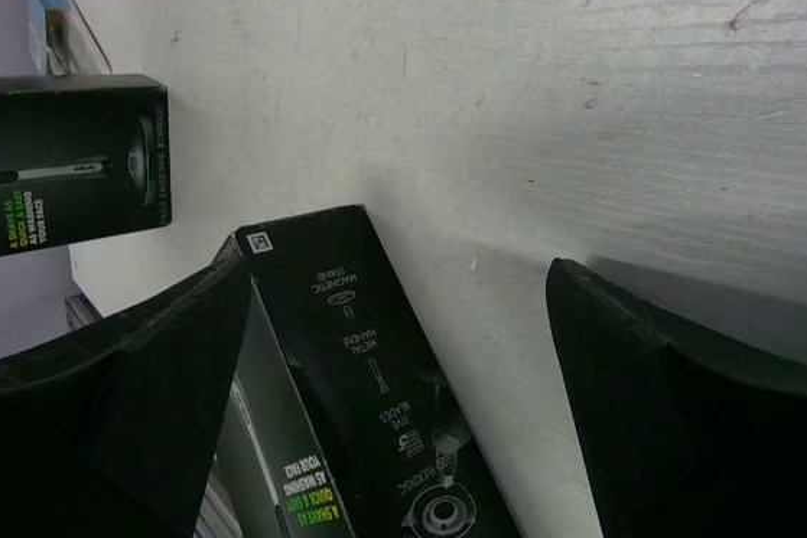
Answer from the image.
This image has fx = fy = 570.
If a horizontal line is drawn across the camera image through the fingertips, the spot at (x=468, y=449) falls below it.
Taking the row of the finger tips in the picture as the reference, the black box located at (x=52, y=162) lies above it.
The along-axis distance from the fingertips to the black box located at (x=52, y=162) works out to 15 cm.
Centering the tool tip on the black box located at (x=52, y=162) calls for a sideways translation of 20 cm to the left.
